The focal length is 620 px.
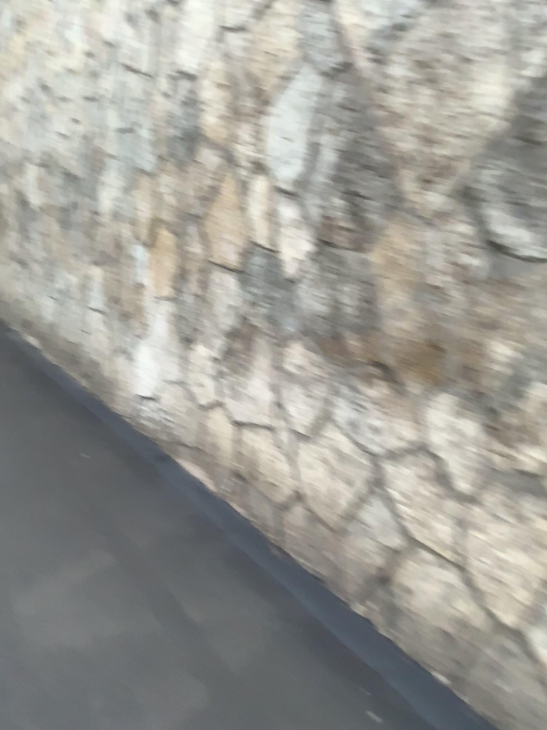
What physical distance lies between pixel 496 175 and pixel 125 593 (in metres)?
2.05

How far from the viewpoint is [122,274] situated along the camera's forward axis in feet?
14.6

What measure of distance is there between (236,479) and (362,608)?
1.03 m

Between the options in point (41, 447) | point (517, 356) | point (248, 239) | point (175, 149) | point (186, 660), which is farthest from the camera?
point (41, 447)

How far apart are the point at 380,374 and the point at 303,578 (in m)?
1.01

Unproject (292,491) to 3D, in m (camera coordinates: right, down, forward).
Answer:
(0.08, 0.57, 2.77)

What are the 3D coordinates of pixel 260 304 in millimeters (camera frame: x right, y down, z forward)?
(-62, -280, 2842)

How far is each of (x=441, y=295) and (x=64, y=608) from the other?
184 centimetres

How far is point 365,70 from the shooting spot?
207 centimetres

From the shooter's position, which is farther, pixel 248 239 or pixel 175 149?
pixel 175 149

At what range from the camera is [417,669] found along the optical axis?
2114 mm

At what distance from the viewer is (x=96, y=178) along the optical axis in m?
4.76

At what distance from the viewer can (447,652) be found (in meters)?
2.04

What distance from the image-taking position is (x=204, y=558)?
2.77 meters

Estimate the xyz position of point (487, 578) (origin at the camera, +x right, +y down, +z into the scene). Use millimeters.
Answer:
(642, 640, 1853)

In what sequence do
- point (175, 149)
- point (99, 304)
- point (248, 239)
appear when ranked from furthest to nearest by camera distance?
point (99, 304), point (175, 149), point (248, 239)

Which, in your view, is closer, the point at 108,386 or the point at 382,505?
the point at 382,505

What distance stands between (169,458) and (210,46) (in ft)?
7.73

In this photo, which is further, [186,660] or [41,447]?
[41,447]

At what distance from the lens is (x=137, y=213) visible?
4050 millimetres

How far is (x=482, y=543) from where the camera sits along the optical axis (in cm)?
186

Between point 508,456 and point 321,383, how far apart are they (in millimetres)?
906

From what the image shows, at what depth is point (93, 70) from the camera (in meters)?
4.54
